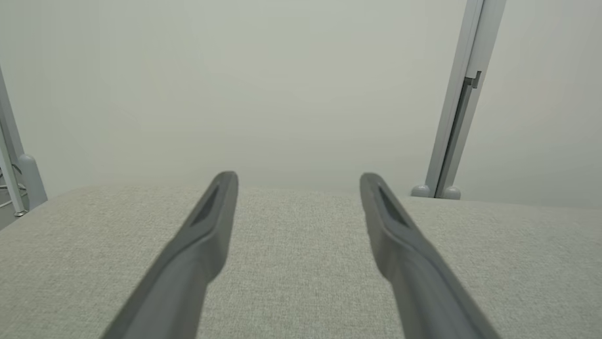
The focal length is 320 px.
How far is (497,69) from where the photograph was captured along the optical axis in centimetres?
62.1

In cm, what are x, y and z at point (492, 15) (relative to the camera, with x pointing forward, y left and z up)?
(58.0, -36.2, 29.1)

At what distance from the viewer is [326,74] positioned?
0.656 metres

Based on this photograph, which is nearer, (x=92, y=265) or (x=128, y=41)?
(x=92, y=265)

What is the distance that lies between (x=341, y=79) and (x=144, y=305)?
0.643 m

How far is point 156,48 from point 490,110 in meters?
0.712

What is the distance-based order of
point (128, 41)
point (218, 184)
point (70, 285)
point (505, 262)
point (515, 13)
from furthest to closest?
point (128, 41)
point (515, 13)
point (505, 262)
point (70, 285)
point (218, 184)

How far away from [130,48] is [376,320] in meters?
0.698

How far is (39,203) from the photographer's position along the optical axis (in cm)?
87.7

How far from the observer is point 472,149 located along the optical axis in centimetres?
70.3

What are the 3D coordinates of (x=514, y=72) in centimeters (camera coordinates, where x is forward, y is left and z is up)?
(62.1, -42.8, 19.5)

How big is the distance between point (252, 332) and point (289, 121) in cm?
51.9

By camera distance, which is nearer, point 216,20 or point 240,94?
point 216,20

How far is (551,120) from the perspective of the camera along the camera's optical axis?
655mm

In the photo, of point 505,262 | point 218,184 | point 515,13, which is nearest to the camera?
point 218,184

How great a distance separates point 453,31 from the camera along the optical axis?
598 millimetres

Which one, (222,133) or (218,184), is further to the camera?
(222,133)

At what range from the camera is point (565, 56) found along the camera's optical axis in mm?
596

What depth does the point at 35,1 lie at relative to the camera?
64.3 cm

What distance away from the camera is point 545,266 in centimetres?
31.2

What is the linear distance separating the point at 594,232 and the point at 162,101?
78.3cm

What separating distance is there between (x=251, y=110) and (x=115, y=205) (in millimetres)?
364

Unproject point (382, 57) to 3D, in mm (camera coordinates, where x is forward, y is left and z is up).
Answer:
(631, -163, 224)
